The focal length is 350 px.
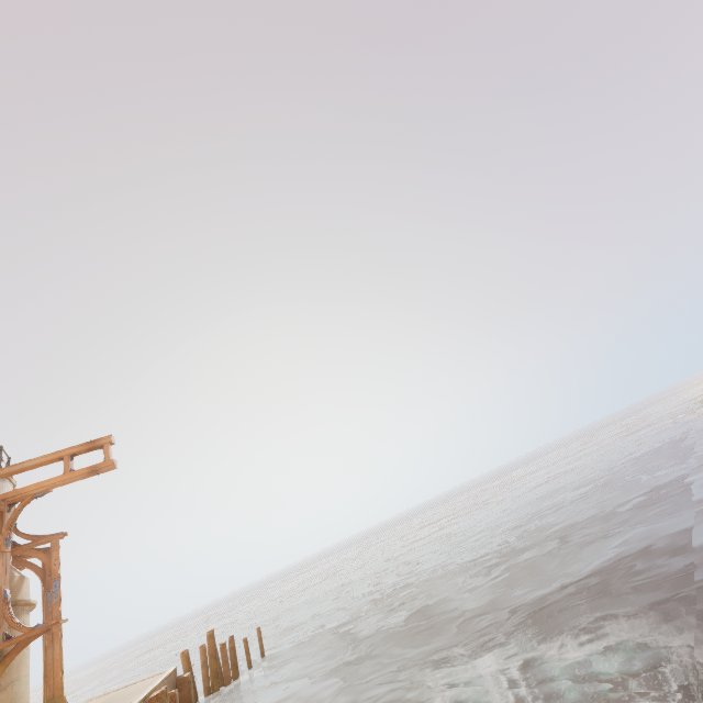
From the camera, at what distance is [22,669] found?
29.5 feet

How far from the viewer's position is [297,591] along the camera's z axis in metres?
51.9

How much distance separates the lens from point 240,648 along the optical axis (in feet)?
87.0

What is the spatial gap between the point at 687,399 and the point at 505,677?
92.2 metres

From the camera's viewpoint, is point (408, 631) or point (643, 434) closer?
point (408, 631)

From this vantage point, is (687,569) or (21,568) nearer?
(687,569)

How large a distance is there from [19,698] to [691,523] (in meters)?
19.2

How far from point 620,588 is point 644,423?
2709 inches

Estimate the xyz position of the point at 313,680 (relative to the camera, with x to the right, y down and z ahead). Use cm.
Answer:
(-138, 1197, 1279)

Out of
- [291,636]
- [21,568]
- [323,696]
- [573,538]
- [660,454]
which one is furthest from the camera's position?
[660,454]

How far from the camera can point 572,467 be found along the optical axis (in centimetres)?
4425

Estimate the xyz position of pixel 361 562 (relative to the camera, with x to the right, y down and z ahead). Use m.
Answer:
(1.45, 29.48, 49.00)

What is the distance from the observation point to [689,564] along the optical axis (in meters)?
8.70

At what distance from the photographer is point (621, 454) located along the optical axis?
35.2 meters

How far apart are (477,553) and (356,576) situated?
69.3 ft

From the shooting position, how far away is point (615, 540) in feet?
41.1

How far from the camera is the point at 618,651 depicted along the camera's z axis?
6.59 metres

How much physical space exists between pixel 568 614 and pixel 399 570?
21.8m

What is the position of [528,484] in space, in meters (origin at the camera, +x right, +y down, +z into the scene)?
(24.35, 18.32, 48.25)

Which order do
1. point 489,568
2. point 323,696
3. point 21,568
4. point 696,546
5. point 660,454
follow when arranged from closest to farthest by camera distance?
point 696,546 → point 323,696 → point 21,568 → point 489,568 → point 660,454

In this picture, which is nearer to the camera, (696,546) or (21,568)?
(696,546)

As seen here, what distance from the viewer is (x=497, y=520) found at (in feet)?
99.3

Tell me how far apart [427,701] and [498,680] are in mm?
1752
